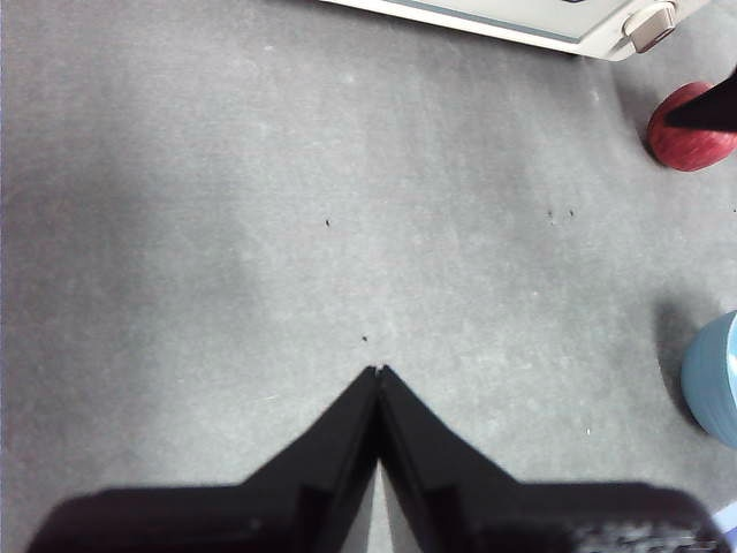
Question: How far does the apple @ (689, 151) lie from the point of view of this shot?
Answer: I'd estimate 47.0 centimetres.

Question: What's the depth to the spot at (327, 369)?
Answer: Estimated at 29.3 centimetres.

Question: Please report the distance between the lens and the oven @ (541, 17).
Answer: Roughly 38.1 centimetres from the viewpoint.

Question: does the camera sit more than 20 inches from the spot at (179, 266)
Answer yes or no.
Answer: No.

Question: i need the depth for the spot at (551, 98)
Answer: It's about 44.7 centimetres away.

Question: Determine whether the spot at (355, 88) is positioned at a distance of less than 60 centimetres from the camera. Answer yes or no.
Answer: Yes.

